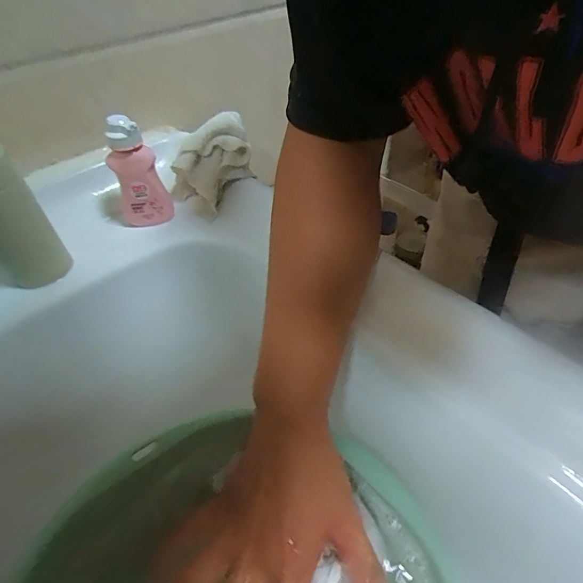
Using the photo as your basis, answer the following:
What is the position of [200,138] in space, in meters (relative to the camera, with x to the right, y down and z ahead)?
(-0.102, -0.171, 0.431)

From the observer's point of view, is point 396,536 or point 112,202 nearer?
point 396,536

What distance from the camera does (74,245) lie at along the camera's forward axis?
1.238ft

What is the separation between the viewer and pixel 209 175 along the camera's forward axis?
0.418 m

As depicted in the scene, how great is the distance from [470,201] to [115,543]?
0.492 metres

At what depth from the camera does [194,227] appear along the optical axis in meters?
0.433

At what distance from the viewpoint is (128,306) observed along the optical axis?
15.35 inches

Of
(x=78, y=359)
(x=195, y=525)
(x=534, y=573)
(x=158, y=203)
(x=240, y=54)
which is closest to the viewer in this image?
(x=534, y=573)

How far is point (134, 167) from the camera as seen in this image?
0.373m

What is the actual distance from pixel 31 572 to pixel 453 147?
15.15 inches

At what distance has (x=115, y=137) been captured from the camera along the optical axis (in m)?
0.351

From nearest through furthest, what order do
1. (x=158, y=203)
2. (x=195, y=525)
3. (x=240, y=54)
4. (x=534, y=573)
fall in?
(x=534, y=573)
(x=195, y=525)
(x=158, y=203)
(x=240, y=54)

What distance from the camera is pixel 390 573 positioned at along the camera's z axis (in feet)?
0.793

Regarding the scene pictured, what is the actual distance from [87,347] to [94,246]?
0.103 meters

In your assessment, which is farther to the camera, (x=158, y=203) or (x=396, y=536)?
(x=158, y=203)

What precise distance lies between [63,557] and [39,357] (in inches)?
6.51

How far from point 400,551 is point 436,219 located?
0.418 metres

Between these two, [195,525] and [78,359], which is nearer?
[195,525]

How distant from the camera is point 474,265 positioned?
0.496 metres

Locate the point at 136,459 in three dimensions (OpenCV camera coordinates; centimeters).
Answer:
(-10.9, 11.9, 27.3)

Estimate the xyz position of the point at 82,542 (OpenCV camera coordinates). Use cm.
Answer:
(-13.6, 16.3, 25.1)

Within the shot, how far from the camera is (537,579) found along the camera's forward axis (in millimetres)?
233

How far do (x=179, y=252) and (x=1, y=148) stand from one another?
172mm
